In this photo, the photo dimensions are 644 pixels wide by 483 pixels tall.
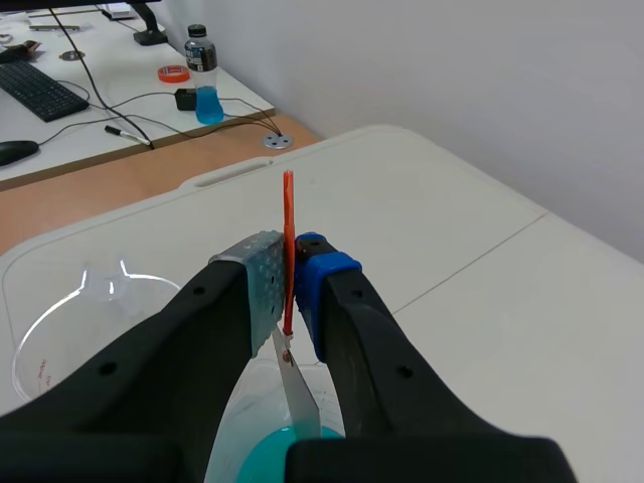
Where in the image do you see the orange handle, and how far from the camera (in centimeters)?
(288, 246), 12.2 centimeters

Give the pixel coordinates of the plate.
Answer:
[298,384]

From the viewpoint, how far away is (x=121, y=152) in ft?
2.862

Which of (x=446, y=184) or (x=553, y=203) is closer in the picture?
(x=446, y=184)

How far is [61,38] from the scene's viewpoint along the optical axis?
4.369 feet

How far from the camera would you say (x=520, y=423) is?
0.954 ft

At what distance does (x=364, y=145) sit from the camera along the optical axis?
0.546 m

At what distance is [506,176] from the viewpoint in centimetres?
62.8

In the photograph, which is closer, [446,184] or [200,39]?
[446,184]

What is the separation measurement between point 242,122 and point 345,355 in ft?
3.282

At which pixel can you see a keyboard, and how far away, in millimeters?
(40,92), 1014 millimeters

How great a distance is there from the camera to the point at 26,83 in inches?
41.24

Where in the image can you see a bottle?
(204, 75)

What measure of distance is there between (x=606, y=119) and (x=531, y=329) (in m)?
0.319

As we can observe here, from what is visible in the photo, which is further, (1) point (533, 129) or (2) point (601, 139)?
(1) point (533, 129)

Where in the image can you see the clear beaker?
(86,327)

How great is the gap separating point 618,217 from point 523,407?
0.362 metres

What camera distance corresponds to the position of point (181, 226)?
0.409m

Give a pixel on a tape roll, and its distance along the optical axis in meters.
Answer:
(173, 73), 1.151 meters

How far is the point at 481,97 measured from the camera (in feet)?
1.998

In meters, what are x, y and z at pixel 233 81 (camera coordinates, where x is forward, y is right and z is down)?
(1.157, -0.278, -0.467)

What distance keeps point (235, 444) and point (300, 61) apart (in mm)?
864

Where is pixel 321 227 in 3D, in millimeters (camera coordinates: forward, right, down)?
(425, -7, -12)
